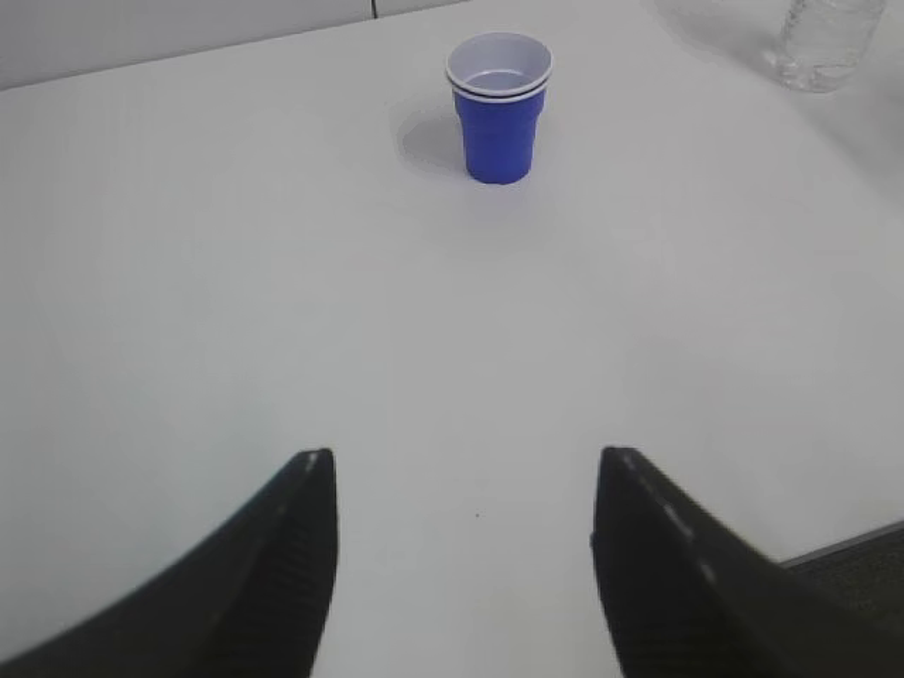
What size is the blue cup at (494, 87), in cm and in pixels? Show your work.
Physical size: about 10.4 cm
Edge pixels: (475, 179), (506, 33)
Size in pixels = sqrt((506 - 475)^2 + (179 - 33)^2) = 149 px
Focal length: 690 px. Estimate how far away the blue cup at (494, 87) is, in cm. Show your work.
Depth = focal length * physical size / size in pixels = 690 * 10.4 / 149 = 48.2 cm
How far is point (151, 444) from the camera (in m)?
0.395
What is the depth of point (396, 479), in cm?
37.4
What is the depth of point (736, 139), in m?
0.537
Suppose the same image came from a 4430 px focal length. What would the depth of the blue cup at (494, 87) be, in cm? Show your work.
Depth = focal length * physical size / size in pixels = 4430 * 10.4 / 149 = 309.2 cm
